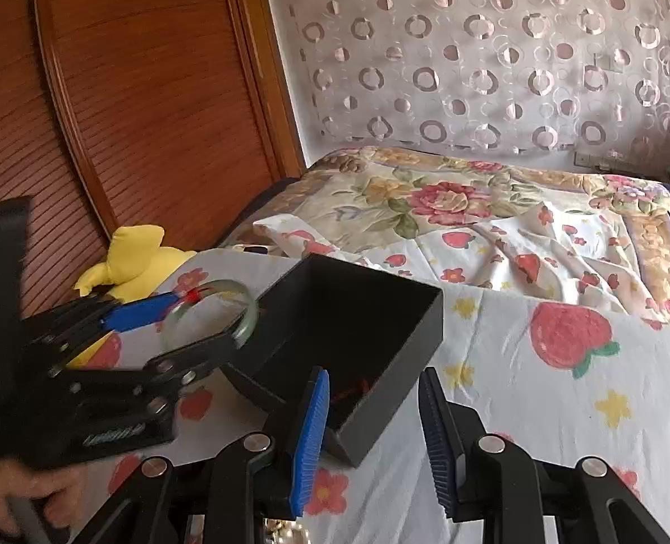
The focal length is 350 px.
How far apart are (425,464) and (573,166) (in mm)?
2003

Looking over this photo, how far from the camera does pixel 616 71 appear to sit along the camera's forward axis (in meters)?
1.085

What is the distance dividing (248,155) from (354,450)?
3.885 ft

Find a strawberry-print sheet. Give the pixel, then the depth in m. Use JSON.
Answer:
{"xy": [571, 408], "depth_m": 0.186}

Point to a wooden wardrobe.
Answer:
(94, 83)

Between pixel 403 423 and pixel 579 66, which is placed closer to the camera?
pixel 403 423

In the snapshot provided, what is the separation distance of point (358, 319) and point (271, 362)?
0.084 m

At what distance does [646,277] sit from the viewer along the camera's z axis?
552mm

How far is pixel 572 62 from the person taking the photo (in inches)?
47.54

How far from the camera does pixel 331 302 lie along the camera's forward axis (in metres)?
0.304

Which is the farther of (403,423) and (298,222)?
(298,222)

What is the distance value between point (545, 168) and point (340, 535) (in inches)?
80.34

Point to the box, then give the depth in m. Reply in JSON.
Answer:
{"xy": [375, 318], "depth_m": 0.277}

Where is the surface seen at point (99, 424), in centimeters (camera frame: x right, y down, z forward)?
(-9.7, 5.8, 10.5)

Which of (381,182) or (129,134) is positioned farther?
(381,182)

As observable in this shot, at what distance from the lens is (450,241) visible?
2.687 ft

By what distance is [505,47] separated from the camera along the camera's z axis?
134.7cm

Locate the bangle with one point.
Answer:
(251, 309)

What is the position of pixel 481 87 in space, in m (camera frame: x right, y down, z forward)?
(0.753, -1.015, 1.553)

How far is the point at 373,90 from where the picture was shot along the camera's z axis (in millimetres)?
1847

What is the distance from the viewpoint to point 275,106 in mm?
1950
